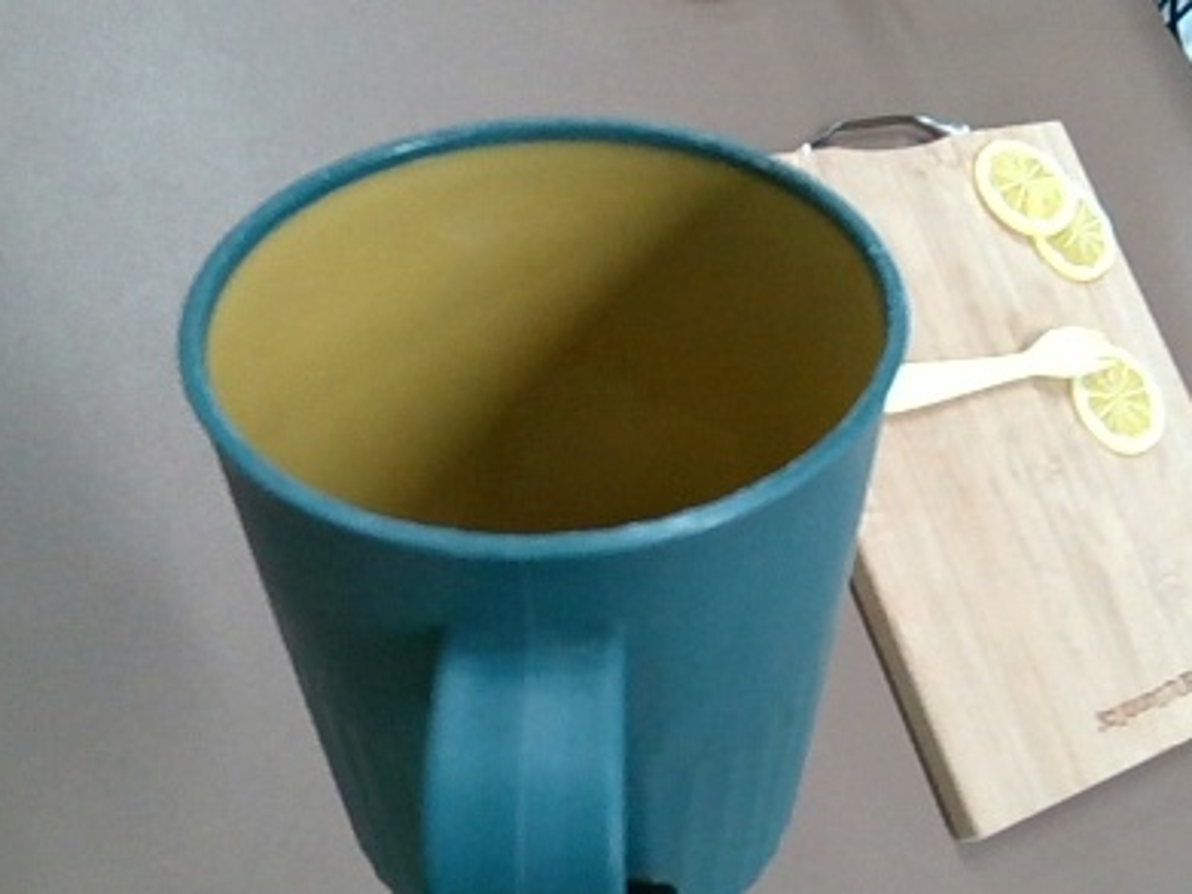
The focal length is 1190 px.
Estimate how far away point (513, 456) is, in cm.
18.4
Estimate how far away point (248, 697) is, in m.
0.421
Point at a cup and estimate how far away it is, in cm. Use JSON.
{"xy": [538, 382], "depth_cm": 17.6}
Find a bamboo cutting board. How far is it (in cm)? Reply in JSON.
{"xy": [1071, 605], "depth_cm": 55.4}
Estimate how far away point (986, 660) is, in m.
0.526
